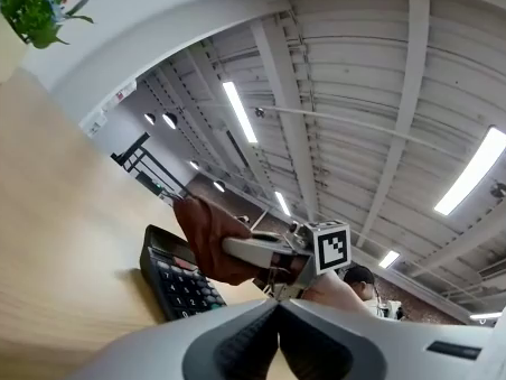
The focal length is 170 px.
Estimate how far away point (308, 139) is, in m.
2.970
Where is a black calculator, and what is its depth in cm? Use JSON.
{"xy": [184, 292], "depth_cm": 16.6}
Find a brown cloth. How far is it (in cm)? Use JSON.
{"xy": [206, 224], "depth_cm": 22.1}
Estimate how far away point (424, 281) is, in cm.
366.0
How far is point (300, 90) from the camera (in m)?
2.169
